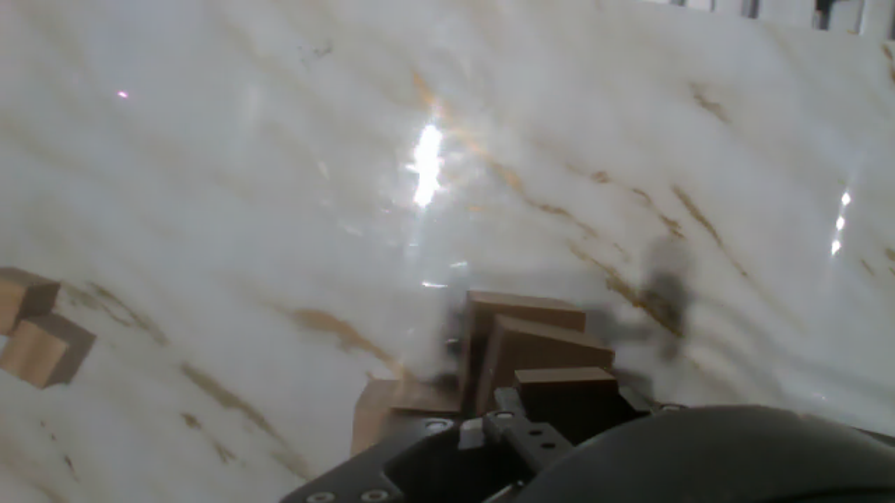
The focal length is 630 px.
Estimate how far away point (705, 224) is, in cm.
38.3
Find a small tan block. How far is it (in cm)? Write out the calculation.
Pixel: (48, 347)
Endpoints: (14, 332), (77, 368)
Apparent size = √((77 - 14)² + (368 - 332)²) = 73 px
Actual size ≈ 3.9 cm
Distance from the camera = focal length · actual size / apparent size = 630 · 3.9 / 73 = 33.7 cm
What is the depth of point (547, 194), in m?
0.380
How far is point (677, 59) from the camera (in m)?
0.379
